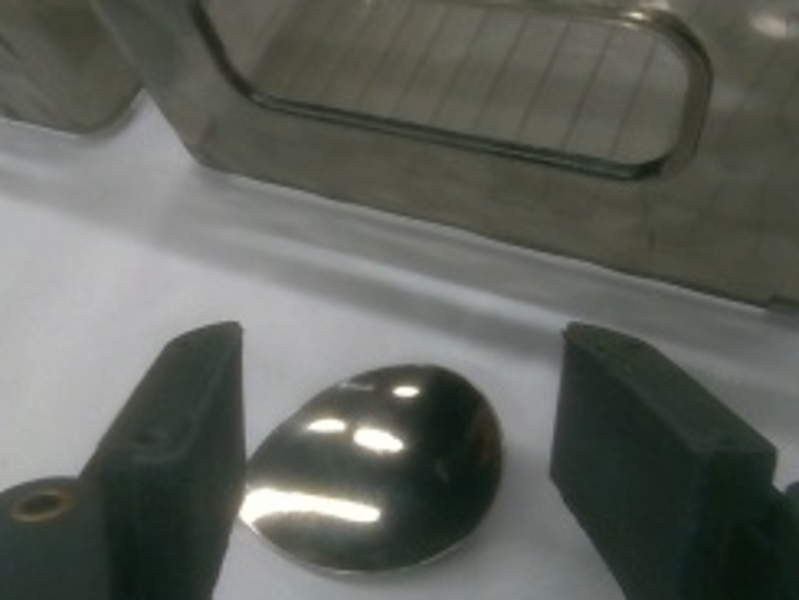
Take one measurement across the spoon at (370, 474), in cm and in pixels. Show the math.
True size ≈ 3.5 cm
Edge pixels: (370, 372), (370, 572)
Size in the image = 572 − 372 = 200 px
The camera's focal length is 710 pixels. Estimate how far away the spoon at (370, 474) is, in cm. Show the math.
Distance from the camera = focal length × true size / size in the image = 710 × 3.5 / 200 = 12.4 cm
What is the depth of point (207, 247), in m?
0.17
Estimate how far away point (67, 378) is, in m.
0.17
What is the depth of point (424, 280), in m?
0.15
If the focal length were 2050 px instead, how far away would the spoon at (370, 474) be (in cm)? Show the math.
Distance from the camera = focal length × true size / size in the image = 2050 × 3.5 / 200 = 35.9 cm
